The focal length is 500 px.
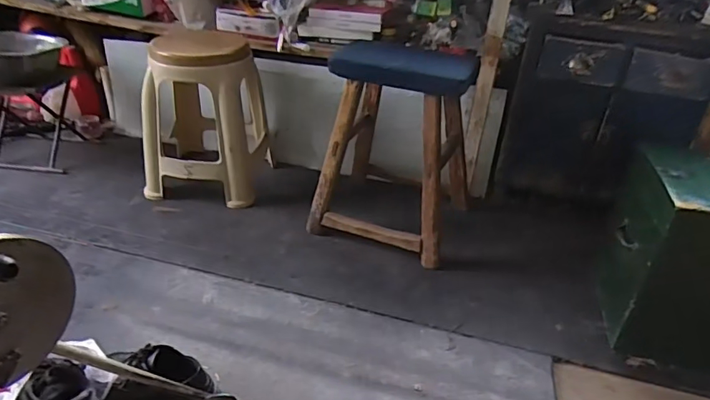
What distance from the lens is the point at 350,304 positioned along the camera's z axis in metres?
1.060

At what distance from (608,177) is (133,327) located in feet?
3.870

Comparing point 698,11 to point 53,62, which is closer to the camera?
point 698,11

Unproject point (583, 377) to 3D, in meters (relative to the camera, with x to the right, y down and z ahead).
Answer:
(0.441, 0.343, 0.958)

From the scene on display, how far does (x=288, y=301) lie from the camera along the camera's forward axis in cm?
105.3

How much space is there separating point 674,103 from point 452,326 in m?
0.720

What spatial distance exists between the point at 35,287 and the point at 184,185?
0.808m

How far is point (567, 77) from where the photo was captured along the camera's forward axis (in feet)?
3.862

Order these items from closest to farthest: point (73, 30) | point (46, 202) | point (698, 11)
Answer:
point (698, 11)
point (46, 202)
point (73, 30)

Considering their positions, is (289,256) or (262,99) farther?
(262,99)

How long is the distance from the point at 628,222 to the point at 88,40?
5.142ft

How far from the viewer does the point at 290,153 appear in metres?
1.466

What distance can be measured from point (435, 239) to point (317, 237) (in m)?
0.291

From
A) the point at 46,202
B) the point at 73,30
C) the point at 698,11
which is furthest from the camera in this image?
the point at 73,30

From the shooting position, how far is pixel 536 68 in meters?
1.200

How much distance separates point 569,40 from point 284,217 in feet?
2.635

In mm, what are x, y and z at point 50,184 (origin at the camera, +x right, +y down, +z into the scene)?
(-788, -41, 1284)

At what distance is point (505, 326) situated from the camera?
3.410 ft

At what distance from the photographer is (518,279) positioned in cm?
117.2

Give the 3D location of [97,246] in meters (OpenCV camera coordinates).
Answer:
(-0.584, 0.105, 1.121)

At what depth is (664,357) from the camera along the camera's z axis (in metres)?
0.958

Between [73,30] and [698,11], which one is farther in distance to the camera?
[73,30]

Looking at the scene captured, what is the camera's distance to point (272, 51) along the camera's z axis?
130.5cm
